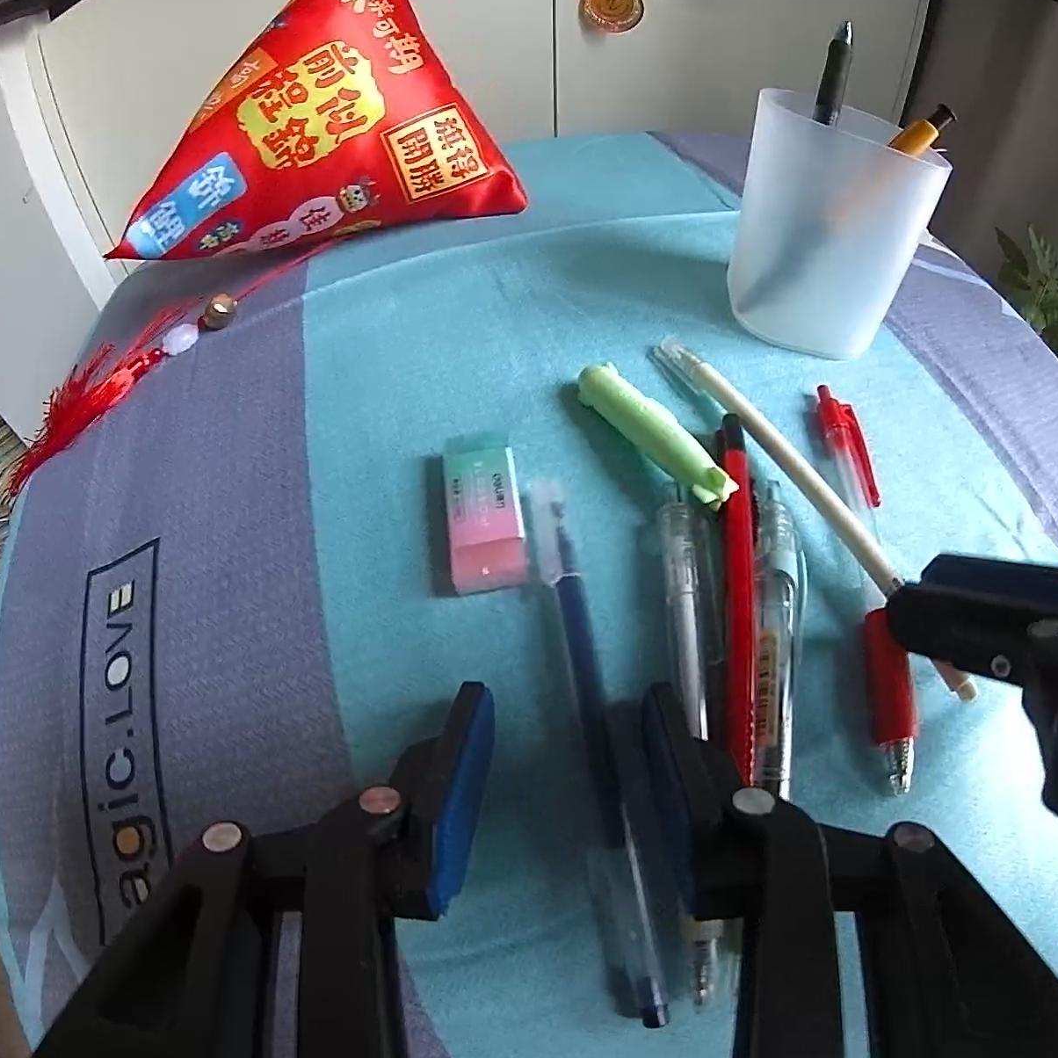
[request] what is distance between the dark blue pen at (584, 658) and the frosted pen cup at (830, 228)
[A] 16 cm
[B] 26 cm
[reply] A
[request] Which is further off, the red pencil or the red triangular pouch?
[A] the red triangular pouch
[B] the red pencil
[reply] A
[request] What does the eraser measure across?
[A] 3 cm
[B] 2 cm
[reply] B
